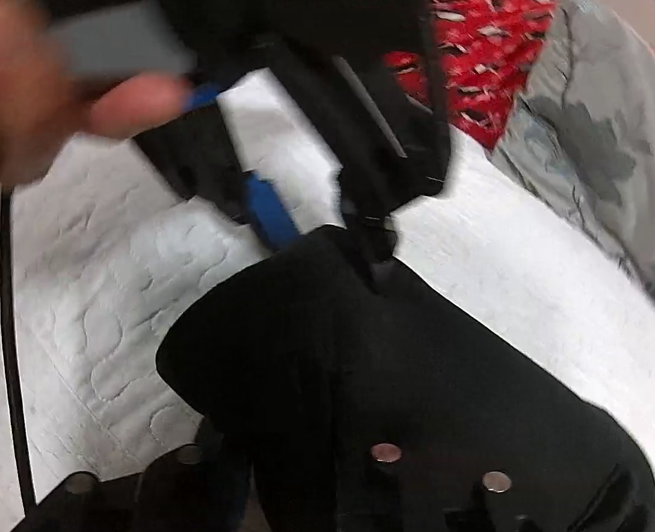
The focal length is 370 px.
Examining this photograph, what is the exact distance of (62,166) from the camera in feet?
0.588

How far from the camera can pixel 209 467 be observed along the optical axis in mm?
73

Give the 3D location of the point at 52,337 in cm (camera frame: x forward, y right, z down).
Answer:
(12.1, -11.4, 2.9)

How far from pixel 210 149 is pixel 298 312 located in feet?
0.233

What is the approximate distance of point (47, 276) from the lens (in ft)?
0.446

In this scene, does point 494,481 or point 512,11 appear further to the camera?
point 512,11

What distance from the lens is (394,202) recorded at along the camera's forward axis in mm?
112

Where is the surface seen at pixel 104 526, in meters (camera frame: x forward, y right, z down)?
(0.053, -0.046, 0.055)

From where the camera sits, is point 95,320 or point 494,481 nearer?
point 494,481

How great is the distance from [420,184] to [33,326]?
0.528 ft

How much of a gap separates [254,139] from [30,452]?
237 mm

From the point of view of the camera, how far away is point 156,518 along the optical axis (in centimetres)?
5.3

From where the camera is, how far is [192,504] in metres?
0.062

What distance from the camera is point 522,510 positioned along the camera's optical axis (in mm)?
58

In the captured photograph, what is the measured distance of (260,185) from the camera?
142 millimetres

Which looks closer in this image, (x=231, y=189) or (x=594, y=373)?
(x=231, y=189)

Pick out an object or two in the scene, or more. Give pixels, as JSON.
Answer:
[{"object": "pants", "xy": [395, 386]}]

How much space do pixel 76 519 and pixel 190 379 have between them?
7.8 centimetres
